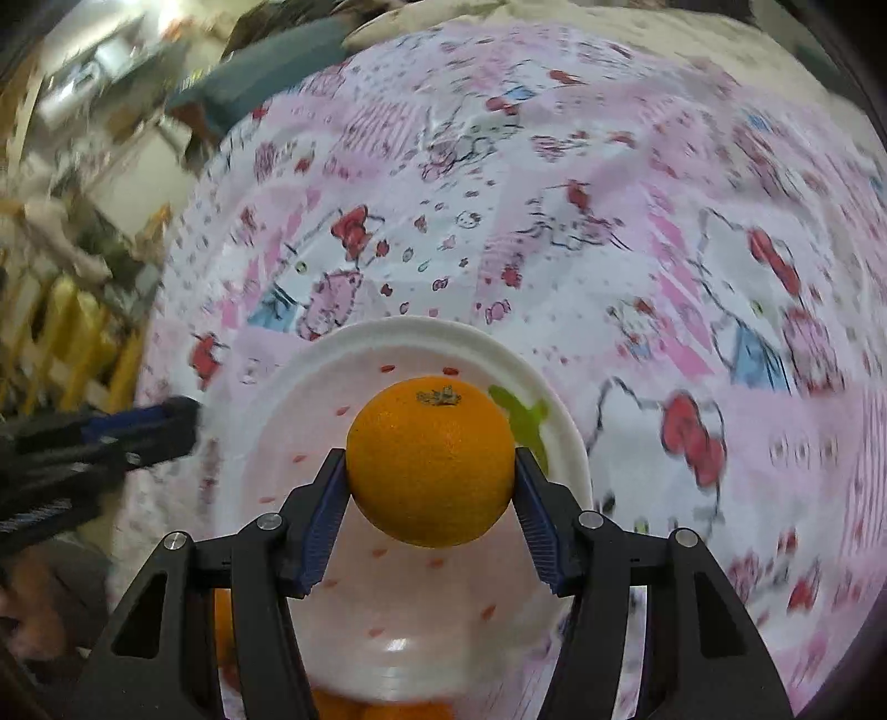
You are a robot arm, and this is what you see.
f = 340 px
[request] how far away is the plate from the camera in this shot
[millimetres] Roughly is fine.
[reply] 134 millimeters.
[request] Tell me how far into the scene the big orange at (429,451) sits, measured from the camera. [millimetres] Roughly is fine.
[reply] 97 millimeters.
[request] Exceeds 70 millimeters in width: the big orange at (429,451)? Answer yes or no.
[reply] No.
